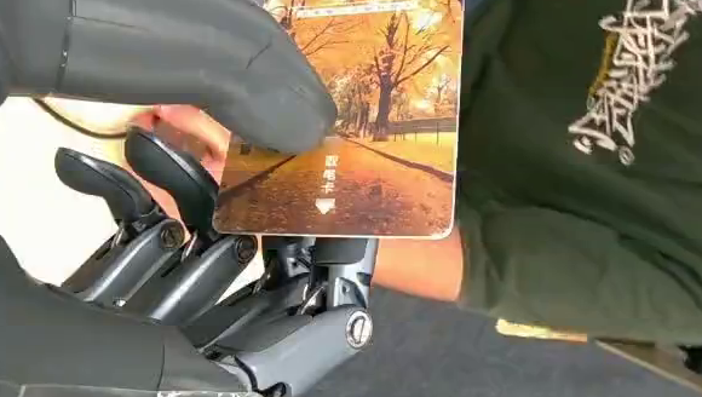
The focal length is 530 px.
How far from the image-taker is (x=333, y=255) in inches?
5.02

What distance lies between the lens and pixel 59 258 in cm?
38.5

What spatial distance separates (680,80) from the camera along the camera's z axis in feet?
1.531

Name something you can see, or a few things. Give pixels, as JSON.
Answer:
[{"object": "hotel card", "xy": [357, 88]}]

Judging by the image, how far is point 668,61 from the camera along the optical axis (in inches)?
18.72

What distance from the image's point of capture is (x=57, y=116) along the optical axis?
368 millimetres

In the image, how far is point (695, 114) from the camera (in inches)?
17.91

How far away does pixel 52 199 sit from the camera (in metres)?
0.375

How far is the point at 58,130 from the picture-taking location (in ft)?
1.212
